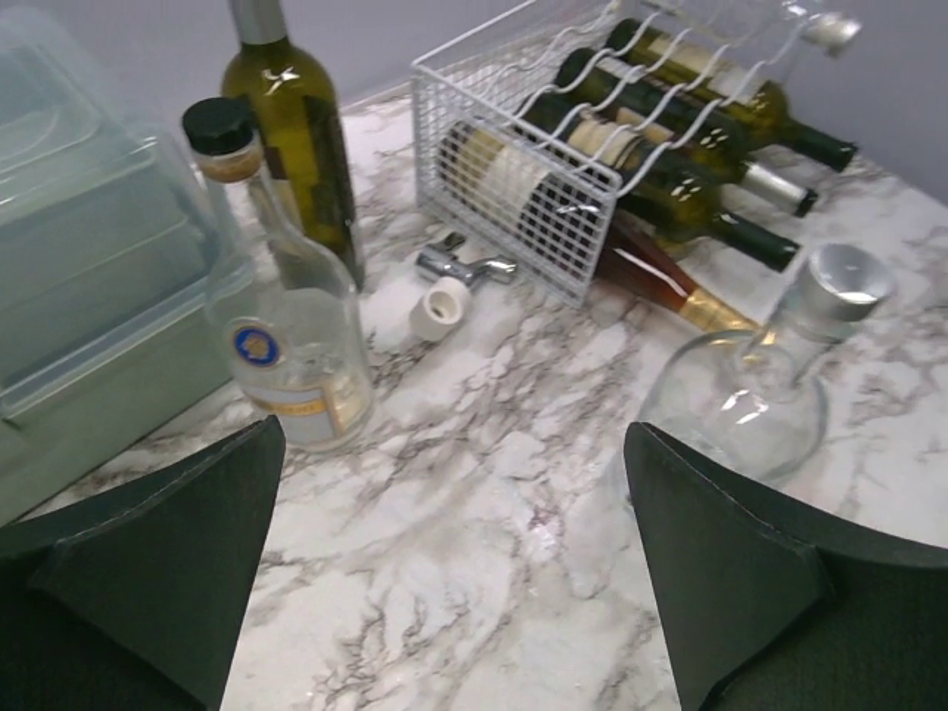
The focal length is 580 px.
> To reach the marble, does the silver cap at (845, 282) need to go left or right, judging by the image?
Left
> To get to the rack at (505, 65) in this view, which way must the silver cap at (845, 282) slide, left or right?
Left
> Toward the rack at (505, 65): does the marble go closer to the camera or farther from the camera?
Farther
> Toward the marble: does the silver cap at (845, 282) go closer to the camera or farther from the camera?
Farther
> In the displayed image, does the marble lie down or up relative to the rack at (505, 65)?
Down
> In the image, should the rack at (505, 65) move up or down to reach the silver cap at (845, 282)?
Down
> Is the gripper opening of 2.7 inches wide enough to fit around the silver cap at (845, 282)?
Yes
